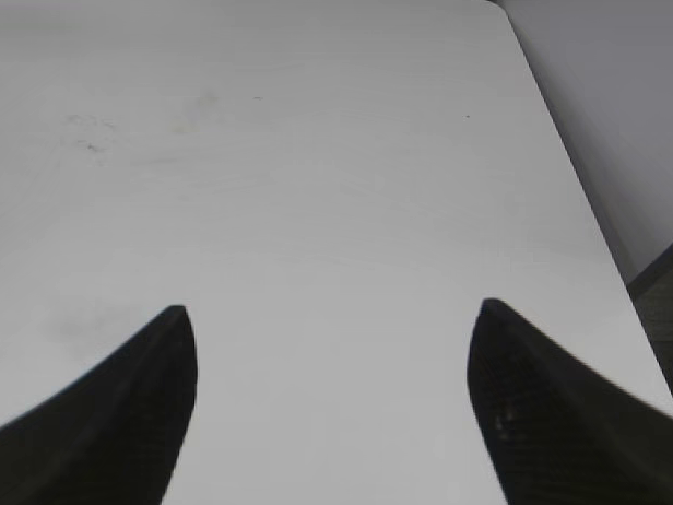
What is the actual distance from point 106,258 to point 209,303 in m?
0.079

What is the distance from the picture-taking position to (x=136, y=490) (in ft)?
0.292

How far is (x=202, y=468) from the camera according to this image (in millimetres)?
296

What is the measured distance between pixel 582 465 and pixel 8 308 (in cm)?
35.4

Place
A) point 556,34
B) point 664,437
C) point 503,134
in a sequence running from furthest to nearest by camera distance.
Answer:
point 556,34, point 503,134, point 664,437

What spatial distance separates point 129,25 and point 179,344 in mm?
512

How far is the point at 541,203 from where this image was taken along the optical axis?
0.441 metres

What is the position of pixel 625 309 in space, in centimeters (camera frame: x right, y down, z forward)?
(20.8, 4.1, 38.8)

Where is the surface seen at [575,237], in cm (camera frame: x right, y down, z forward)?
(18.8, -1.2, 42.3)

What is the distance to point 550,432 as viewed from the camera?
8.6 centimetres

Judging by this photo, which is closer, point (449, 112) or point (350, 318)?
point (350, 318)

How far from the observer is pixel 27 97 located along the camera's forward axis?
0.451 metres

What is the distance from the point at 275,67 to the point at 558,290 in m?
0.325

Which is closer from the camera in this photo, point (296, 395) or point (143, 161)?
point (296, 395)

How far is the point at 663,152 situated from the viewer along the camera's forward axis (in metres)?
0.427

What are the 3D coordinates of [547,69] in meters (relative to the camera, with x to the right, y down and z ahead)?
(0.225, -0.195, 0.565)

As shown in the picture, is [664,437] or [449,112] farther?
[449,112]

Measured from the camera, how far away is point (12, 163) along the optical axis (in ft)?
1.336

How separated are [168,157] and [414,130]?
0.213 meters

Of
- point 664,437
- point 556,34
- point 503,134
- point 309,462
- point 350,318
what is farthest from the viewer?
point 556,34

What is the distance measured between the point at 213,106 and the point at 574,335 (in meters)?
0.342

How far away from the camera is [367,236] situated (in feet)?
1.319

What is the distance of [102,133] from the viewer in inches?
17.14
